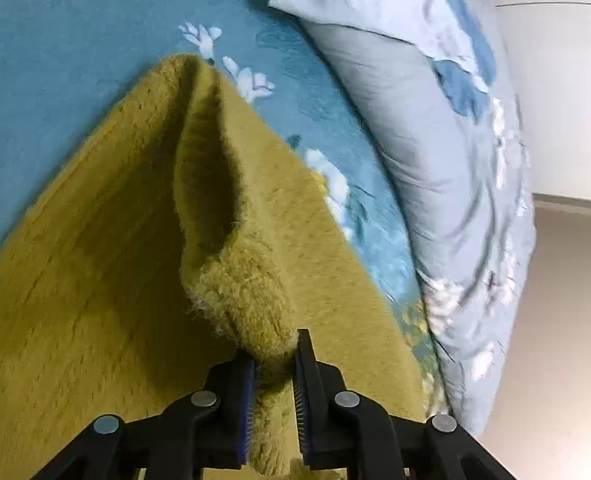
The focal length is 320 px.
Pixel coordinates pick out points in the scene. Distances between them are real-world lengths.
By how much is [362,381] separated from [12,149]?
0.247 m

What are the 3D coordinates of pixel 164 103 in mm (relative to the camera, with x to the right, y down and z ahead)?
(-67, -73, 146)

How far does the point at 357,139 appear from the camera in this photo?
299 millimetres

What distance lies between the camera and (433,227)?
361mm

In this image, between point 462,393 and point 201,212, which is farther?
point 462,393

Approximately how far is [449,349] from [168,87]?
0.547 m

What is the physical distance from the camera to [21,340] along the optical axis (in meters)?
0.114

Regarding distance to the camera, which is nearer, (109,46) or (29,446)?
(29,446)

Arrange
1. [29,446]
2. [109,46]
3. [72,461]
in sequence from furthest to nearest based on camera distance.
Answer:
1. [109,46]
2. [29,446]
3. [72,461]

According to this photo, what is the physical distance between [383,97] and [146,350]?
28.7 centimetres

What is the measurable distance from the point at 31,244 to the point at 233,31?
0.673ft

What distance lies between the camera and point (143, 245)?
0.485 feet

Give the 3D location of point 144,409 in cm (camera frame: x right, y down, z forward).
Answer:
(-8.4, 9.6, 14.7)

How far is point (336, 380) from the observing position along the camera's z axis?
8.7 centimetres

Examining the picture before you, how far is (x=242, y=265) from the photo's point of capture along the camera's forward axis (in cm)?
10.2

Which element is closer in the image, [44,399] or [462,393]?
[44,399]

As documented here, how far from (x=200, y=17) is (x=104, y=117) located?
0.109 m

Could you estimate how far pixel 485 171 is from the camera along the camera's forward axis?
0.549 m

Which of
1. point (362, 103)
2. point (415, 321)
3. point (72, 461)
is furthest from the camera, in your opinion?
point (415, 321)

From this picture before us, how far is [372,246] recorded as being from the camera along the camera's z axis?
0.323m

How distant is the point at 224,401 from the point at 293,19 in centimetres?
29.9

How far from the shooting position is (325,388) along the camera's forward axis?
8.3cm

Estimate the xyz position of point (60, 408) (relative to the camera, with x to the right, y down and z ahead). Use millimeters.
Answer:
(-127, 92, 120)
